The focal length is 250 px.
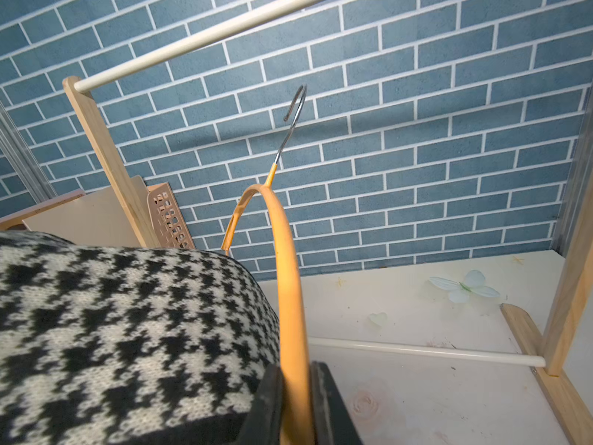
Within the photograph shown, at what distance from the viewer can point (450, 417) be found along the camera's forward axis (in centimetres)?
32.2

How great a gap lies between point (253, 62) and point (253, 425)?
21.63 inches

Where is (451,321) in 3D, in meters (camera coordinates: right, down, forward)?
(0.277, 0.166, 0.448)

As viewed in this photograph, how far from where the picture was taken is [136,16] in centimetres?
47.7

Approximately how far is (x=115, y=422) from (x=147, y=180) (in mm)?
607

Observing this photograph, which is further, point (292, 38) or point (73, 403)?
point (292, 38)

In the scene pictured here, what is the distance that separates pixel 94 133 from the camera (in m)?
0.357

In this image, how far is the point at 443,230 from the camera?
1.938 ft

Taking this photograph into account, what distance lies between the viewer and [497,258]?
22.41 inches

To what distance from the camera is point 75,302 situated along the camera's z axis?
0.477ft

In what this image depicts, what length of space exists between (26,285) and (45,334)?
3.2 cm

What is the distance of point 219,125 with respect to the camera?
545 millimetres

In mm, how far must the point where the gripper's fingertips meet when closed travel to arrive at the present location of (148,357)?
85

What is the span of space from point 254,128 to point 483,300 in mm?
554

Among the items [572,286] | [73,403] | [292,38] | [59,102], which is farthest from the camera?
[59,102]

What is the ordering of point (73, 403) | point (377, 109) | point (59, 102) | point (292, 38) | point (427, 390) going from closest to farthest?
point (73, 403)
point (427, 390)
point (292, 38)
point (377, 109)
point (59, 102)

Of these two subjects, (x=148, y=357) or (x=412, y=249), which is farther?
(x=412, y=249)

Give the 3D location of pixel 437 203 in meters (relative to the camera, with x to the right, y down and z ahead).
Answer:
(0.314, -0.040, 0.567)

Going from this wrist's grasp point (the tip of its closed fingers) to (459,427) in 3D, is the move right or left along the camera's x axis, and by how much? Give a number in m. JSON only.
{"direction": "right", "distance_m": 0.207}

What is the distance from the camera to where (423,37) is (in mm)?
453

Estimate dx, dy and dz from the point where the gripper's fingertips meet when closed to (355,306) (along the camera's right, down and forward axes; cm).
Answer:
(12.5, 11.2, 42.9)

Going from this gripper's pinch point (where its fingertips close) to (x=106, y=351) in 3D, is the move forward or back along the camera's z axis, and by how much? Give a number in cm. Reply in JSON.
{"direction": "forward", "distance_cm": 3.9}

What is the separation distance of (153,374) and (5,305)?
89 mm

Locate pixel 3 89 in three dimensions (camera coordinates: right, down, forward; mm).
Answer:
(-651, -275, 549)

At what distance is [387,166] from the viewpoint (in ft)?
1.786

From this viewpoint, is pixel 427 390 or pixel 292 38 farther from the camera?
pixel 292 38

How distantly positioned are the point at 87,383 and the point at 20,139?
77.2cm
